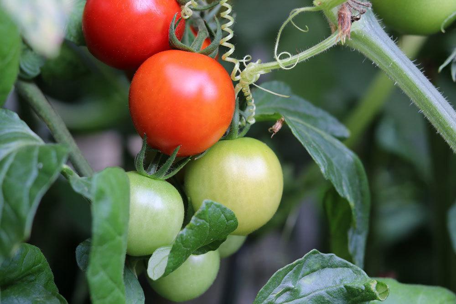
From the camera's point of view, is the spot at (380, 48) more than 5 inches away?
A) Yes
B) No

A

In this picture, how far from the camera is the green leaf seen at (324, 157)?
A) 2.4 inches
B) 21.8 inches
C) 5.0 inches
D) 10.4 inches

D

Need depth of the green tomato seen at (238, 181) from the camera.
A) 9.3 inches
B) 21.1 inches
C) 31.6 inches
D) 14.0 inches

A

Looking at this photo, what's the depth of the ripe red tomato seen at (182, 101)?
A) 17.0 inches
B) 8.8 inches

B

How far away from the viewer does the spot at (102, 214) sit?
A) 7.7 inches
B) 16.2 inches

A

how far apart the ripe red tomato seen at (182, 101) and the green tomato seen at (238, 181)
A) 1.4 inches
B) 0.9 inches

A

